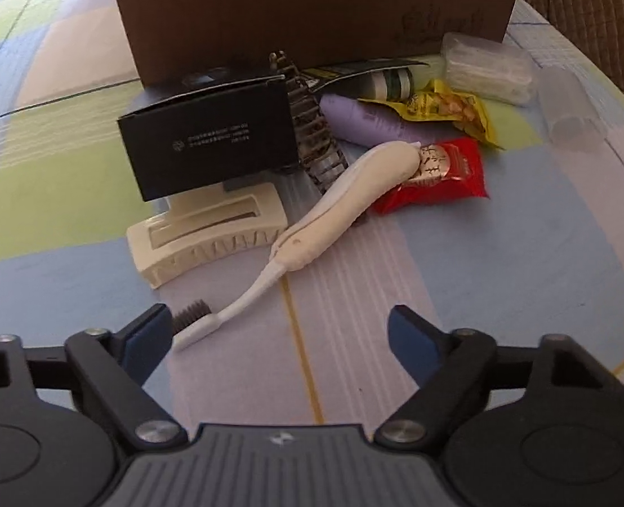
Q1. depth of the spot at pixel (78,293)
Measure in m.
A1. 0.218

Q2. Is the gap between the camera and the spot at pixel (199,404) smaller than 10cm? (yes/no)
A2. No.

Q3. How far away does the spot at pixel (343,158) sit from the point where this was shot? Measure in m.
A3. 0.250

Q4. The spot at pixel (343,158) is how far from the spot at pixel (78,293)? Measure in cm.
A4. 17.9

